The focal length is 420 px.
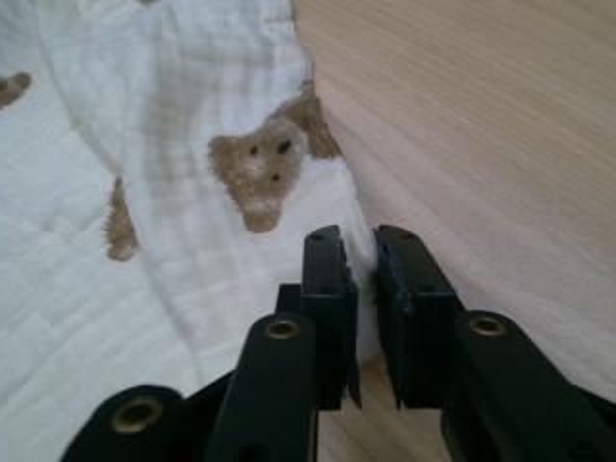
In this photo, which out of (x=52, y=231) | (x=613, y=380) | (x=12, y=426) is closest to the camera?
(x=613, y=380)

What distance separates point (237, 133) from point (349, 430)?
10.3cm

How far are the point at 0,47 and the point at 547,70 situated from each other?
0.249 metres

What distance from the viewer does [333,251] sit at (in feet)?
0.285

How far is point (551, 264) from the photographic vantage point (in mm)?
115

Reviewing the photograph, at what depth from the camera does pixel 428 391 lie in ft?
0.239

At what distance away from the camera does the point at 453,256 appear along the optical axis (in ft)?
0.397

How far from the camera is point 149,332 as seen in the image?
0.419 ft

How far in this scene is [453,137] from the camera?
13.8 centimetres

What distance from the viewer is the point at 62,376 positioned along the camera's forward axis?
0.130 meters

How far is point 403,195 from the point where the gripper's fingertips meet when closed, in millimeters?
33

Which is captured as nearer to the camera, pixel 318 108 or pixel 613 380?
pixel 613 380

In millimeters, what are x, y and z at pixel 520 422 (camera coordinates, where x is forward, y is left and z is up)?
(47, -25, -22)

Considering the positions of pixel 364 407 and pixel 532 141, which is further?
pixel 532 141

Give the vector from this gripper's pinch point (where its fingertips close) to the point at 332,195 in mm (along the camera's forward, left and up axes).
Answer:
(3, 6, 16)

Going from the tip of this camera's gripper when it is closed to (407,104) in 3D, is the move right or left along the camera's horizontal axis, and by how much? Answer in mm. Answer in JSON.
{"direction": "right", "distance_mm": 23}

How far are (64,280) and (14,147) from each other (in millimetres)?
74

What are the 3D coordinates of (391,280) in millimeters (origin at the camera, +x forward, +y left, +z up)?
(81, -16, -10)

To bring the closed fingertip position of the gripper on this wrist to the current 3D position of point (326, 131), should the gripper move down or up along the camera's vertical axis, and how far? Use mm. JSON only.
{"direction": "up", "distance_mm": 40}

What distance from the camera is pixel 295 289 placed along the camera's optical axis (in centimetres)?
8.6

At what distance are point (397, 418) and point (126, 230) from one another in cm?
10.7

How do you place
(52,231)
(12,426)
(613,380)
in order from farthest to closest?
(52,231), (12,426), (613,380)

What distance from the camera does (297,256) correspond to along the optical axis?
112 millimetres

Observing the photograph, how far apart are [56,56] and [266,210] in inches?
5.39

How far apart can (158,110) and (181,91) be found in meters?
0.013

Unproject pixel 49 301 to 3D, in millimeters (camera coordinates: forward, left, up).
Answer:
(142, 86, -23)

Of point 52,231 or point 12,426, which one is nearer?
point 12,426
